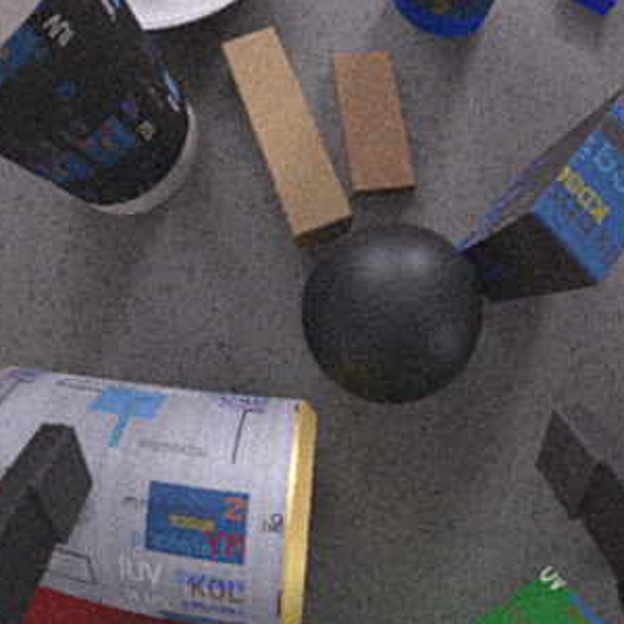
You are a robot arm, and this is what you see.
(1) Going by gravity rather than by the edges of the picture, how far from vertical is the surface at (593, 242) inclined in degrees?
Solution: 90
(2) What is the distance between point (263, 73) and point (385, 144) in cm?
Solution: 5.3
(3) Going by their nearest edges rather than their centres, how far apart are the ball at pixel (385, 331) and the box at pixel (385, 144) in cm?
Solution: 2.2
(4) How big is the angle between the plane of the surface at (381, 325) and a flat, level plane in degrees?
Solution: 16
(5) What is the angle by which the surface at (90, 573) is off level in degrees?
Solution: 16
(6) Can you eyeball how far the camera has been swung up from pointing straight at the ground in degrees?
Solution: 3
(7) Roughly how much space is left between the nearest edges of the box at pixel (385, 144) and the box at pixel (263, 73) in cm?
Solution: 0.5
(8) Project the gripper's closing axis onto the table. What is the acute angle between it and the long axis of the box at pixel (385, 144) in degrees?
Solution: 85
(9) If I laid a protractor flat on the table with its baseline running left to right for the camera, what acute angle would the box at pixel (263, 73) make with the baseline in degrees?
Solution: 69
